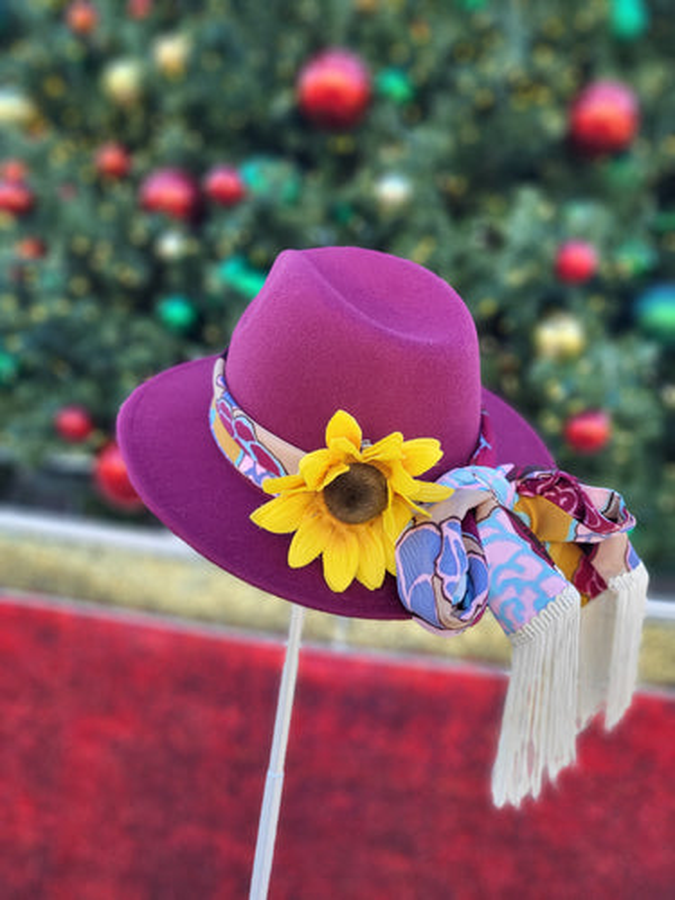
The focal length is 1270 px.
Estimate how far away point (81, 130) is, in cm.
264.5
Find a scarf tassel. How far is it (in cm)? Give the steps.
Location: (567, 681)
Edge pixels: (497, 805), (639, 564)
Size in the image = sqrt((639 - 497)^2 + (805 - 564)^2) = 280 px
Real size ≈ 19.7 cm
Depth = focal length * real size / size in the image = 1270 * 19.7 / 280 = 89.4 cm
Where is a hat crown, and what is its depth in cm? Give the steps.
Location: (359, 351)
Edge pixels: (238, 324), (479, 378)
Size in the image = sqrt((479 - 238)^2 + (378 - 324)^2) = 247 px
Real size ≈ 18.6 cm
Depth = focal length * real size / size in the image = 1270 * 18.6 / 247 = 95.6 cm
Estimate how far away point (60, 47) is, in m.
2.53
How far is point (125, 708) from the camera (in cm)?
143.9
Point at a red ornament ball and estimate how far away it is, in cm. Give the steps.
Location: (333, 89)
Edge pixels: (328, 126), (341, 49)
Size in the image = sqrt((341 - 328)^2 + (126 - 49)^2) = 78 px
Real size ≈ 12.9 cm
Depth = focal length * real size / size in the image = 1270 * 12.9 / 78 = 210.0 cm
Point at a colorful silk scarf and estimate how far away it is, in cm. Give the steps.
Location: (510, 576)
Edge pixels: (218, 360), (632, 692)
Size in the image = sqrt((632 - 218)^2 + (692 - 360)^2) = 531 px
Real size ≈ 38.2 cm
Depth = focal length * real size / size in the image = 1270 * 38.2 / 531 = 91.4 cm
